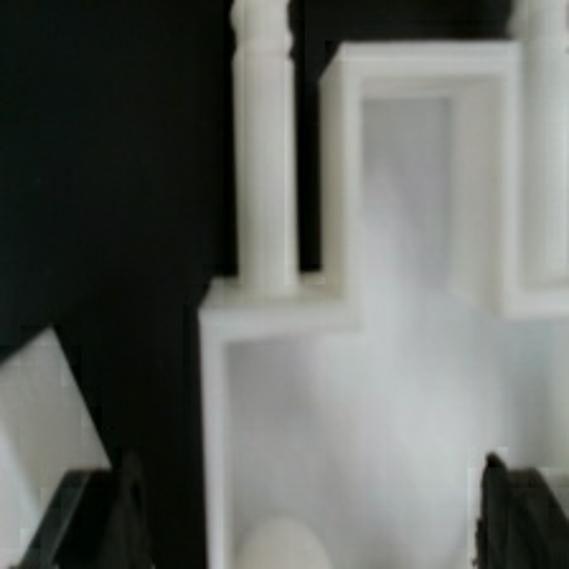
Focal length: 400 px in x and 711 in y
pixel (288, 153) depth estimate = 95 mm
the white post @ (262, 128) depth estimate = 93 mm
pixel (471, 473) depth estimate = 122 mm
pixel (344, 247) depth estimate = 88 mm
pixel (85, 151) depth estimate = 107 mm
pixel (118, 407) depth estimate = 113 mm
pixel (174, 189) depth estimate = 110 mm
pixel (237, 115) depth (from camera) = 97 mm
